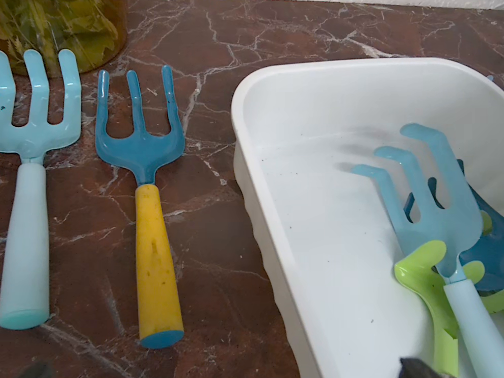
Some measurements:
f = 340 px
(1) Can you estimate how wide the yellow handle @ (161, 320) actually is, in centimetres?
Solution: 2.3 centimetres.
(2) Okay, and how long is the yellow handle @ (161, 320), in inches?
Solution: 4.0 inches.
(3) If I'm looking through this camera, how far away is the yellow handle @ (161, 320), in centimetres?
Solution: 19.5 centimetres.
